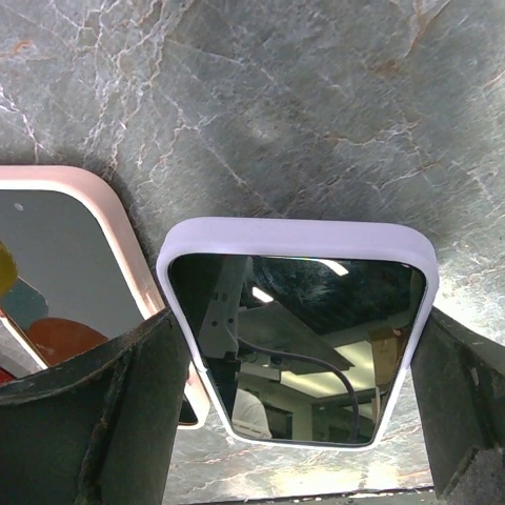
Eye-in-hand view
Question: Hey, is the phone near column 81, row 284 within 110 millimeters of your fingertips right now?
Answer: Yes.

